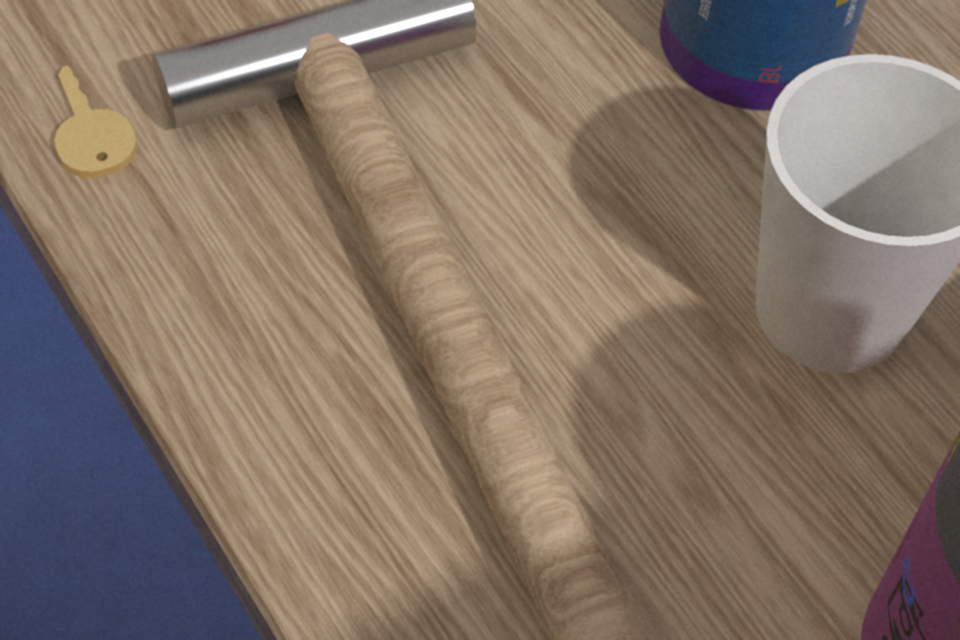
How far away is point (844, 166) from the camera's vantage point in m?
0.556

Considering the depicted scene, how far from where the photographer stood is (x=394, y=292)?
21.82 inches

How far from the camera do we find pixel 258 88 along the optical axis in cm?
59.8

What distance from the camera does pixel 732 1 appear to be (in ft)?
1.908

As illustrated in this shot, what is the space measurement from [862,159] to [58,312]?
117.5 centimetres

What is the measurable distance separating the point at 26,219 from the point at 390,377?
0.137 metres

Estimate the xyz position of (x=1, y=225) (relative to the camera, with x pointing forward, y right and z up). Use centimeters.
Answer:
(166.5, -45.3, 9.0)

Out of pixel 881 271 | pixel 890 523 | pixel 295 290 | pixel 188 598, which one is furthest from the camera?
pixel 188 598

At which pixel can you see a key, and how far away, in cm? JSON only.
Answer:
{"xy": [92, 135], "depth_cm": 60.0}

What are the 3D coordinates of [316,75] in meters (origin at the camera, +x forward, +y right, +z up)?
(0.593, -0.055, 0.082)

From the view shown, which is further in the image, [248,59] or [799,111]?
[248,59]

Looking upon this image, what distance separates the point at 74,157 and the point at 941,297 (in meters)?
0.294

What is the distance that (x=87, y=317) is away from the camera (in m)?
0.564

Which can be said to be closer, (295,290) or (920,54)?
(295,290)

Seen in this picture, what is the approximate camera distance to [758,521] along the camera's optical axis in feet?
1.744

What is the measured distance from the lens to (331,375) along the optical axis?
0.555 meters

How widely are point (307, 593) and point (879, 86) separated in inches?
8.99

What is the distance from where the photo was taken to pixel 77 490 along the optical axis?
4.961ft
